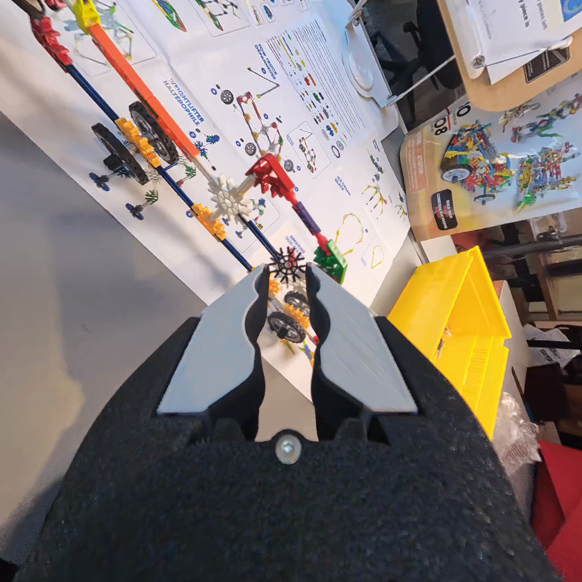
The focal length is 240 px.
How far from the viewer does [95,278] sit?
18.9cm

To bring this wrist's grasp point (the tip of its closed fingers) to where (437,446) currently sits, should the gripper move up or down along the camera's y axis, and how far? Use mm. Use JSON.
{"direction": "down", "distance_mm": 50}

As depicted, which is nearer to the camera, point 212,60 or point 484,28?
point 212,60

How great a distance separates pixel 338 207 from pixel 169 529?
373 millimetres

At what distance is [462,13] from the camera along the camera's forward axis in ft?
0.92

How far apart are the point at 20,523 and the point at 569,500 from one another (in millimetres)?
910

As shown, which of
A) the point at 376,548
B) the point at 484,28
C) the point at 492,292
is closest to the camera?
the point at 376,548

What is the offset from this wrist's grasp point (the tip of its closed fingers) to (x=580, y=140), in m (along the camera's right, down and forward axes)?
(0.381, -0.183, 0.169)

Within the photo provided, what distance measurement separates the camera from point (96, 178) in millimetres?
195

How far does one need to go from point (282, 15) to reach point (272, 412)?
1.678ft

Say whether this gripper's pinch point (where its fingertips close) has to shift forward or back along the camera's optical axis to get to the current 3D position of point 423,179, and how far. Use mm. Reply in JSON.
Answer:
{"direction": "forward", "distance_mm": 303}

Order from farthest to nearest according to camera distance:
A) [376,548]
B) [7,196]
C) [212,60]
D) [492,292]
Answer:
[492,292], [212,60], [7,196], [376,548]

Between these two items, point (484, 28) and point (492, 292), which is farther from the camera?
point (492, 292)

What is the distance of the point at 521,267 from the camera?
5.565 ft

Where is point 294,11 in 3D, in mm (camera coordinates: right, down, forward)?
(5, -394, 345)

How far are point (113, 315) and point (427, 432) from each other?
219mm

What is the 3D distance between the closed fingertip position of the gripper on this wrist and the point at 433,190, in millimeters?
427

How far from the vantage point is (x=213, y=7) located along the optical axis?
27.1cm

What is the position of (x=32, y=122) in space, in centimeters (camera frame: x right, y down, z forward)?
(-18.7, -12.2, 17.6)

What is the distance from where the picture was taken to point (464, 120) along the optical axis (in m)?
0.42

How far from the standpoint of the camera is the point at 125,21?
218mm

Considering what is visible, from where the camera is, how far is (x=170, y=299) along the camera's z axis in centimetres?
21.9

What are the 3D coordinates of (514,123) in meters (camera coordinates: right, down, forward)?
(0.341, -0.255, 0.373)

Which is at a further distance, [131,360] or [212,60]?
[212,60]

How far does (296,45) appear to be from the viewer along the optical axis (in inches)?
13.48

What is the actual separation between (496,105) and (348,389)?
18.24 inches

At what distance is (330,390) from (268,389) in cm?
21.6
